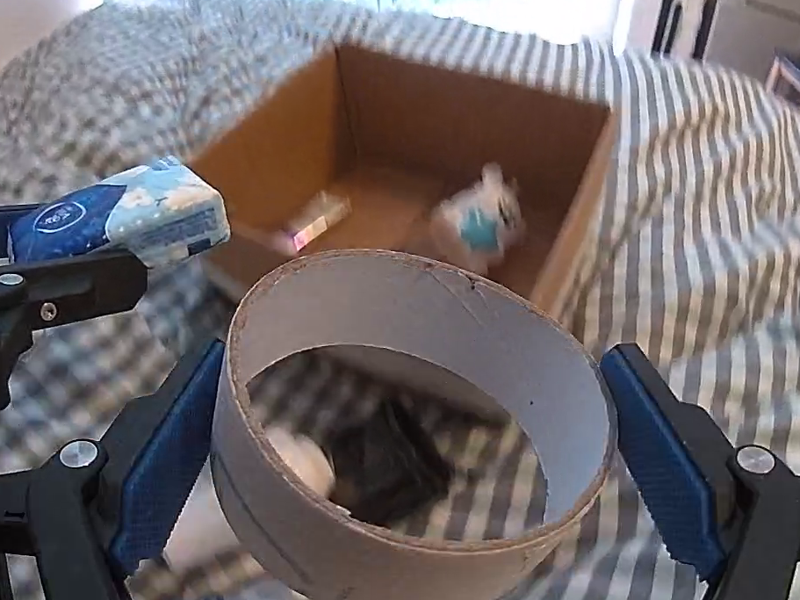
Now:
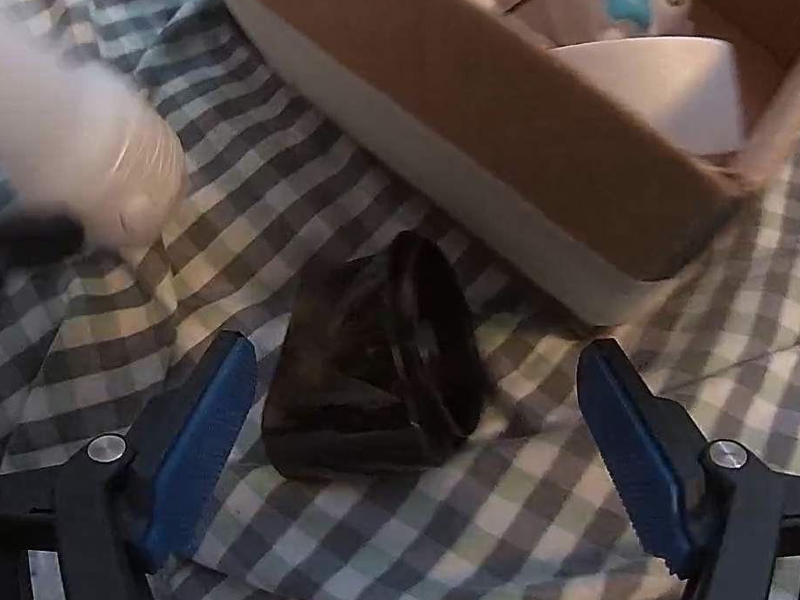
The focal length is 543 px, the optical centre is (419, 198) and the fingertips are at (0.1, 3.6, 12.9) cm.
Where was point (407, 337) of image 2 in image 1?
[404, 447]
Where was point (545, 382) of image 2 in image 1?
[481, 454]
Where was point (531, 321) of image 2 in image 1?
[460, 427]
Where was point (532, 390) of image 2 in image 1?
[475, 461]
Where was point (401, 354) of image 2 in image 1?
[404, 454]
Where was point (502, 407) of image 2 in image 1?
[461, 474]
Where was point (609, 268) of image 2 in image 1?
[481, 388]
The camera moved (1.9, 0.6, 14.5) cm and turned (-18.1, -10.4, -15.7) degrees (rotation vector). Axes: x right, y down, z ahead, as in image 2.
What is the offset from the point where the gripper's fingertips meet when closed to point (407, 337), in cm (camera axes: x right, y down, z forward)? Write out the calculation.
Same point in image 1: (404, 447)
Lens distortion: too large to triangulate
Depth by eye ≈ 12.6 cm
Right of the camera = (x - centre x) · depth / focal length = (407 - 419) · 12.6 / 543 = -0.3 cm
Down from the camera = (y - centre y) · depth / focal length = (337 - 198) · 12.6 / 543 = 3.2 cm
From the fingertips = (right, down, depth) - fingertips = (-0.3, 3.2, 12.6) - (0.1, 3.6, 12.9) = (-0.4, -0.4, -0.3) cm
Between the fingers? yes
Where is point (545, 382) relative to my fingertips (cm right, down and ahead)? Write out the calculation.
Same point in image 1: (481, 454)
Lens distortion: too large to triangulate
Depth by eye ≈ 16.1 cm
Right of the camera ≈ 4.0 cm
Down from the camera ≈ 5.8 cm
From the fingertips = (right, down, depth) - fingertips = (4.0, 5.8, 16.1) - (0.1, 3.6, 12.9) = (3.9, 2.2, 3.2) cm
Between the fingers? no
